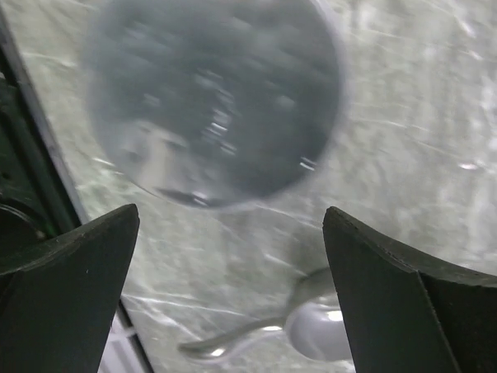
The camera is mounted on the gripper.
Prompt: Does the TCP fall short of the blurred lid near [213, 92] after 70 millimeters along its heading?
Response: Yes

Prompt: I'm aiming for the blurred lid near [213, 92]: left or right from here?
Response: left

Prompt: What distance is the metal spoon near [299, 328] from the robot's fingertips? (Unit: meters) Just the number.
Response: 0.150

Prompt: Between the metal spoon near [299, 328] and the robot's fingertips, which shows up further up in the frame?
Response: The robot's fingertips

